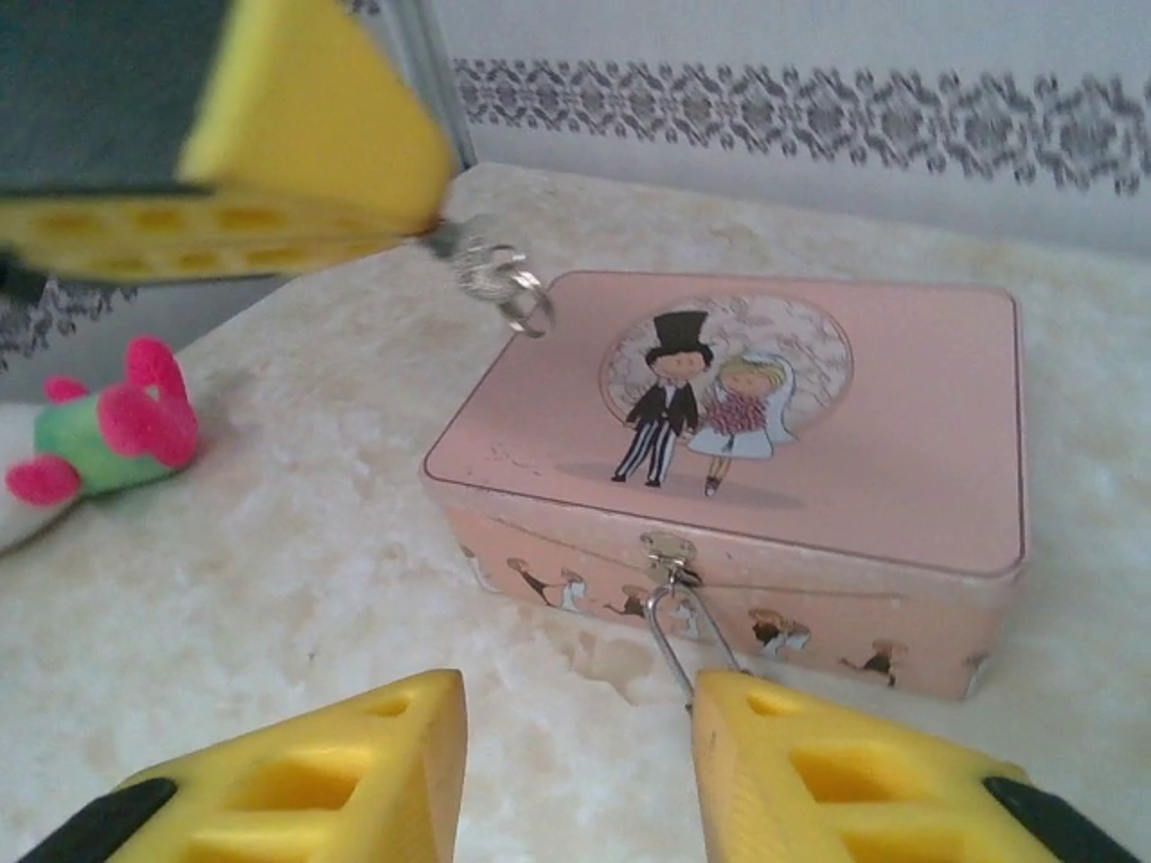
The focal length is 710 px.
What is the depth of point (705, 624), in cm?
31.1
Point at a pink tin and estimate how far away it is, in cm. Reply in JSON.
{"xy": [810, 441], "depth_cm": 28.8}
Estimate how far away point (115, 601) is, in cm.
42.0
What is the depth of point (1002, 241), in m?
0.508
